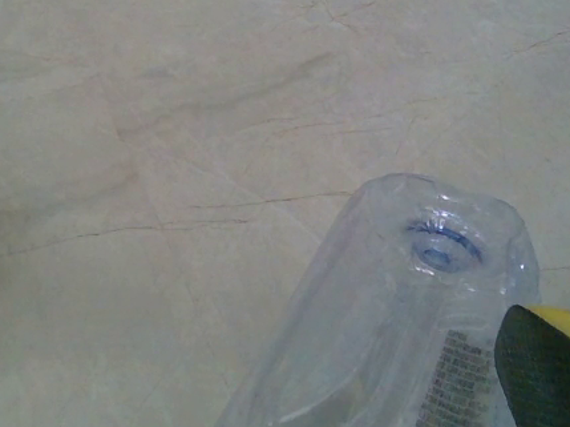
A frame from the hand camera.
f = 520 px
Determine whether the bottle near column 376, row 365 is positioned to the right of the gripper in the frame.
Yes.
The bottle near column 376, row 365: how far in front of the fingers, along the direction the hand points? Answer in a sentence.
The gripper's remaining advance to be level with the bottle near column 376, row 365 is 3.2 cm.
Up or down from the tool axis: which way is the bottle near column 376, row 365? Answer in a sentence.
In the tool frame, pointing straight at the bottle near column 376, row 365 requires the gripper to move down.
